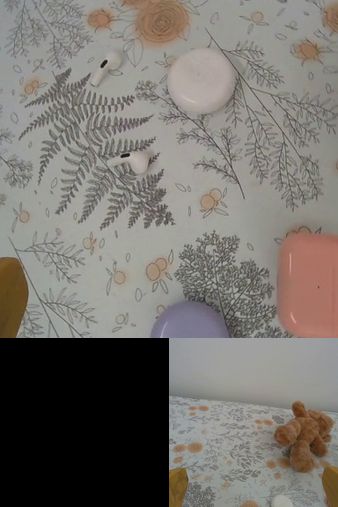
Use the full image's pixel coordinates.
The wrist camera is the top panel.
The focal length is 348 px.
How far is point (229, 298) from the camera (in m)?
0.223
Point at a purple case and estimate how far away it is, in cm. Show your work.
Pixel: (191, 333)
Edges: (151, 330), (228, 330)
Span in pixels = 228 - 151 = 77 px
True span ≈ 4.7 cm
Depth = focal length × true span / span in pixels = 348 × 4.7 / 77 = 21.2 cm
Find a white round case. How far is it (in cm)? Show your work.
Pixel: (201, 80)
Edges: (167, 80), (235, 80)
Span in pixels = 235 - 167 = 68 px
True span ≈ 4.9 cm
Depth = focal length × true span / span in pixels = 348 × 4.9 / 68 = 25.1 cm
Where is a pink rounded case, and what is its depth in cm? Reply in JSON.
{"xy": [317, 285], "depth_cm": 19.9}
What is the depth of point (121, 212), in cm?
25.0
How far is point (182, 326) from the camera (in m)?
0.211
